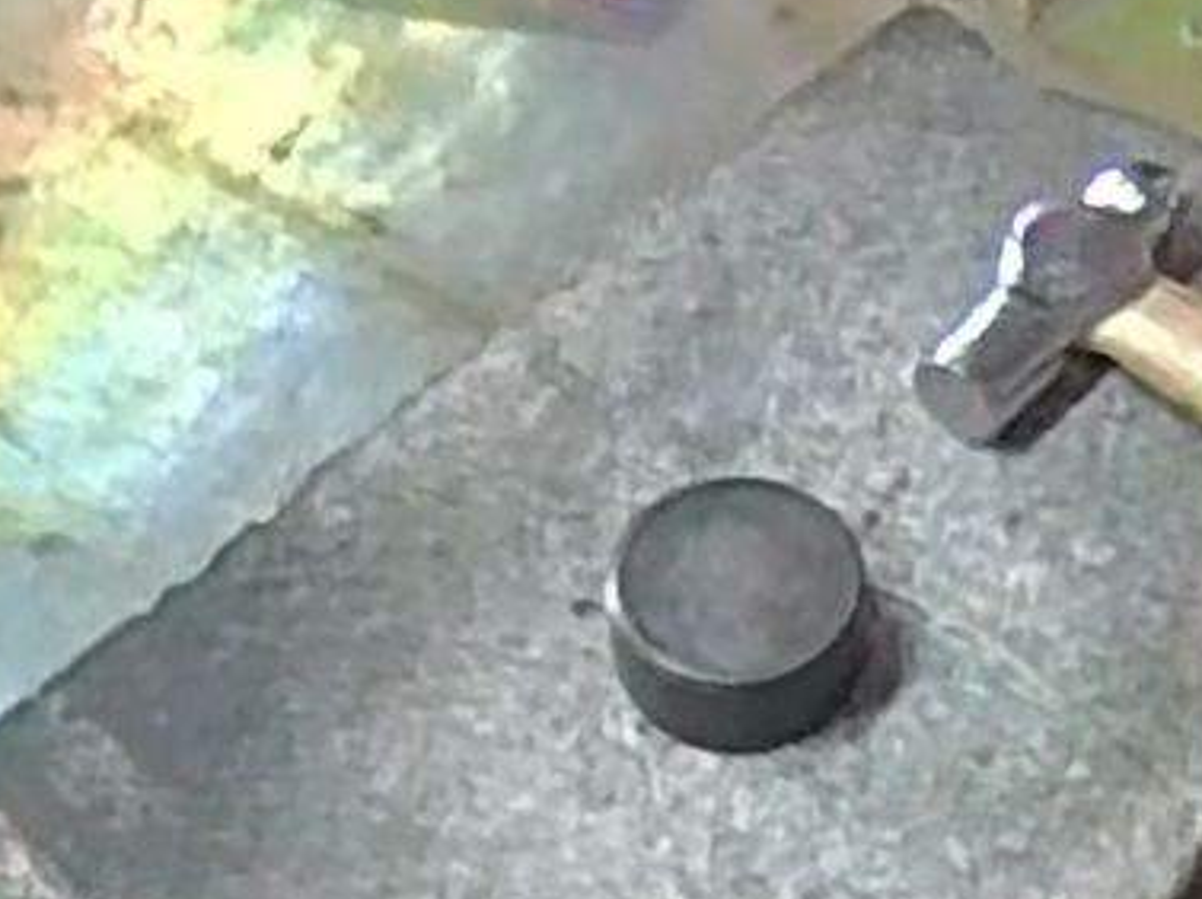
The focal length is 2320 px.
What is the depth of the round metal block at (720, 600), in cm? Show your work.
Endpoints: (736, 477), (736, 754)
Real size ~ 4.3 cm
Size in pixels = 754 - 477 = 277 px
Depth = focal length * real size / size in pixels = 2320 * 4.3 / 277 = 36.0 cm
